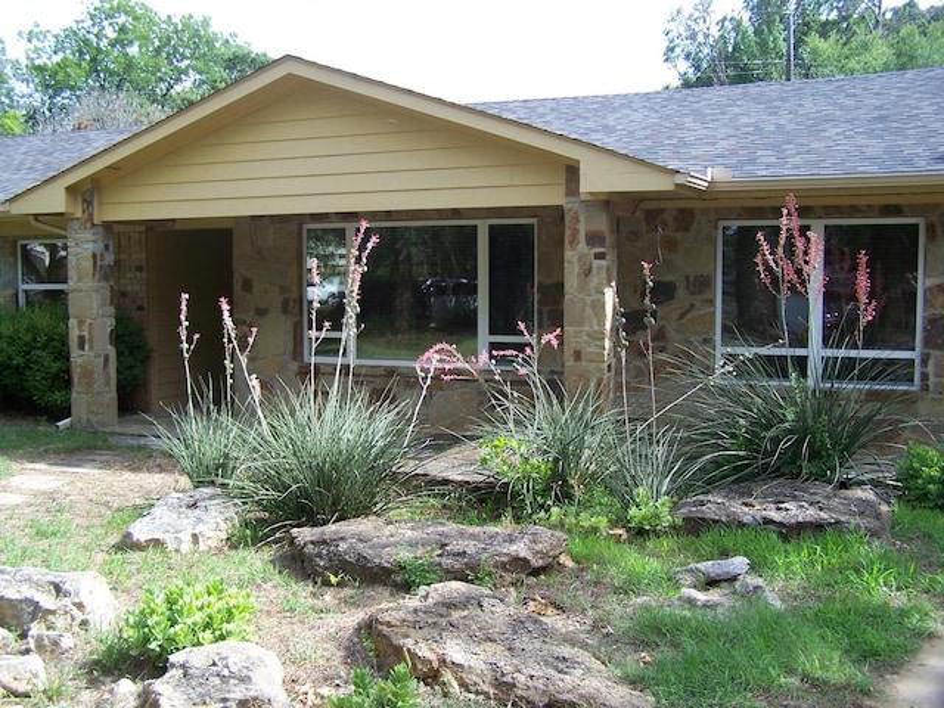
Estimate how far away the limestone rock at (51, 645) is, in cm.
452.7
